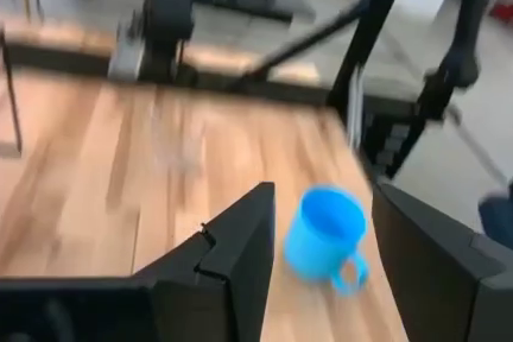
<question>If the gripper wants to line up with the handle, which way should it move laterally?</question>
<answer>right</answer>
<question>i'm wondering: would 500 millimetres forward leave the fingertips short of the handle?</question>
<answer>no</answer>
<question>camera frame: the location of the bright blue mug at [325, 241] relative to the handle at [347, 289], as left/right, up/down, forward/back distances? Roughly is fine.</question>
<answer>left 33 millimetres, then up 78 millimetres, then back 60 millimetres</answer>
